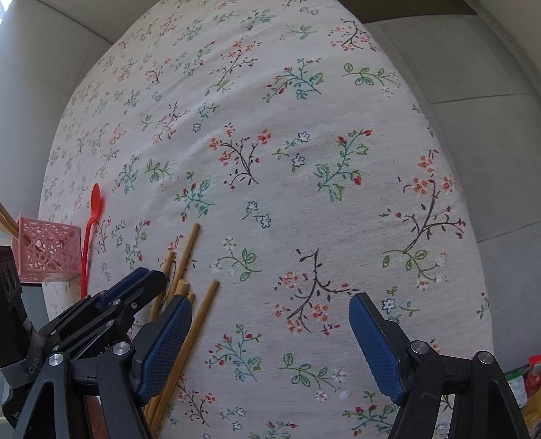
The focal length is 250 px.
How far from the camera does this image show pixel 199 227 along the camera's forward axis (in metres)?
0.193

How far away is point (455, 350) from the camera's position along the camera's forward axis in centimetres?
11.2

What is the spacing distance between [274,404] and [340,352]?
0.221ft

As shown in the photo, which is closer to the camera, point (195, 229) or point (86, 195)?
point (195, 229)

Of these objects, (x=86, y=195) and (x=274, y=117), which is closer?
(x=274, y=117)

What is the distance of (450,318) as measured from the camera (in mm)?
117

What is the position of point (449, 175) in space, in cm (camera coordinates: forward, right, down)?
(12.9, 11.3, -3.3)

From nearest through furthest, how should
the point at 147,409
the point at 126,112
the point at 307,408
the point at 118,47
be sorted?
the point at 307,408
the point at 147,409
the point at 126,112
the point at 118,47

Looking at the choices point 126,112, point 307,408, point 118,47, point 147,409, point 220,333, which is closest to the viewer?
point 307,408

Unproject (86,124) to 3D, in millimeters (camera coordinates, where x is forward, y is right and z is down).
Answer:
(332, -330, -183)

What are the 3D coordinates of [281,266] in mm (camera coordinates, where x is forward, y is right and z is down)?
(163, 6, 25)

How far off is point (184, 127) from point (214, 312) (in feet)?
0.543

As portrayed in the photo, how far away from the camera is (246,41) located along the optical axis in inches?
8.12

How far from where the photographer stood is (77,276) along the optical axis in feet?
0.869

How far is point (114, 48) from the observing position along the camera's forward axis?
0.346 m

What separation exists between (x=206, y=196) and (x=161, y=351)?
0.479 feet

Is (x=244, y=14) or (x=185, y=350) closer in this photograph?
(x=185, y=350)

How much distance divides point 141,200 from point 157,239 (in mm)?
48

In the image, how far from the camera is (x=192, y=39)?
0.805 ft

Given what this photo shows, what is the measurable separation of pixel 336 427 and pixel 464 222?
0.533 ft

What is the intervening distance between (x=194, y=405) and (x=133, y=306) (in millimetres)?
109

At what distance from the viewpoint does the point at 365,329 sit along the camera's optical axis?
79 mm

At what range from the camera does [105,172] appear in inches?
10.64
